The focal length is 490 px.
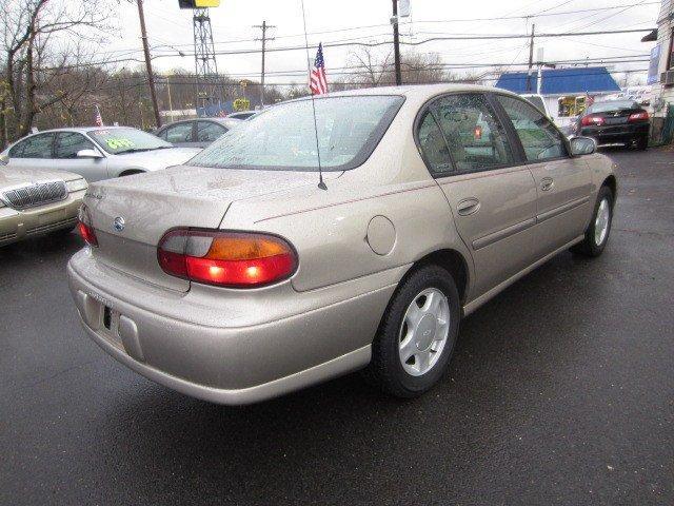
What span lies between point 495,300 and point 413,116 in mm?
1769

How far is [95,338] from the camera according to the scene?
232cm

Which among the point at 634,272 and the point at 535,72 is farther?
the point at 535,72

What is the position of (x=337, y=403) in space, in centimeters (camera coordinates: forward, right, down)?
(248, 0, 77)

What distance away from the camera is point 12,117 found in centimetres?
1653

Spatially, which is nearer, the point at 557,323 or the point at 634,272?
the point at 557,323

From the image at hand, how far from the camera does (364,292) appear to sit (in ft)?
6.59

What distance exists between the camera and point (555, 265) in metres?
4.33

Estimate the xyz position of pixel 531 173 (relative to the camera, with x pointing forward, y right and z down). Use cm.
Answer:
(309, 124, -51)

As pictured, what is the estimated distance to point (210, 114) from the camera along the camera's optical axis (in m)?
42.8

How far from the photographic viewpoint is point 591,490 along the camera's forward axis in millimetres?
1841

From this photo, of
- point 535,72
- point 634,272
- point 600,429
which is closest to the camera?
point 600,429

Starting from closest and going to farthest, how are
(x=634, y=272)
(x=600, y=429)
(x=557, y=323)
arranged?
(x=600, y=429), (x=557, y=323), (x=634, y=272)

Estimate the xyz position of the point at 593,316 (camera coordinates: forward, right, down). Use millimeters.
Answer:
(3275, 1731, 430)

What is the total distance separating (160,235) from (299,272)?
1.94ft

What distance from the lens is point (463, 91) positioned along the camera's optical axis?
115 inches

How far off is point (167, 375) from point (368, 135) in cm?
142

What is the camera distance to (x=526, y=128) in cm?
331

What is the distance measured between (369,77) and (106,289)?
45.0 m

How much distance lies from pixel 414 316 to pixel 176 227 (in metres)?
1.17

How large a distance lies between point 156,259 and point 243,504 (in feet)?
3.34

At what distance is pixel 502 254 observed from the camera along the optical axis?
286cm

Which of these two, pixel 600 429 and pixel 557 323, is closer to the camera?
pixel 600 429
